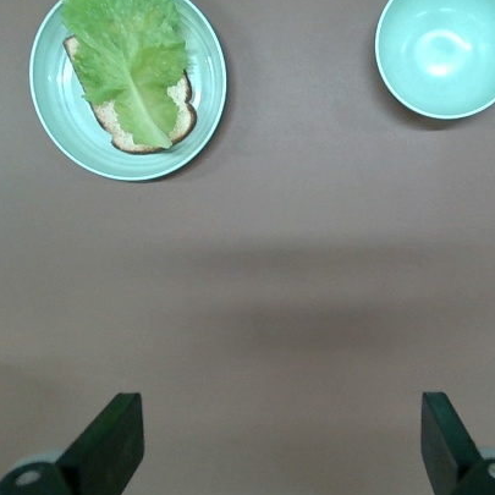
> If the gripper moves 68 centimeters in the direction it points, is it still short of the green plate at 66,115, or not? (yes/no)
no
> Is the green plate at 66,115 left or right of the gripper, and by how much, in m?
left 0.245
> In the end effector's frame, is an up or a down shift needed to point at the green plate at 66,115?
up
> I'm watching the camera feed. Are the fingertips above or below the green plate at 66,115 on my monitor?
below
